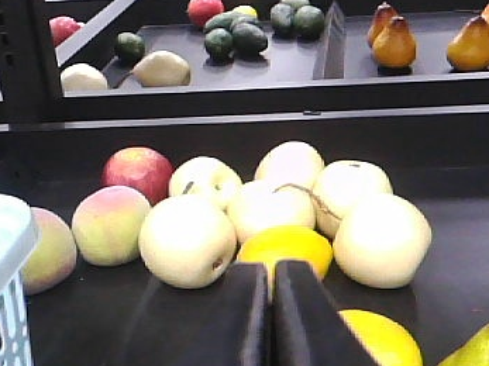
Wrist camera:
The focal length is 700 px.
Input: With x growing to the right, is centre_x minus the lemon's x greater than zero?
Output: No.
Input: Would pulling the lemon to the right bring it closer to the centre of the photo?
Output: No.
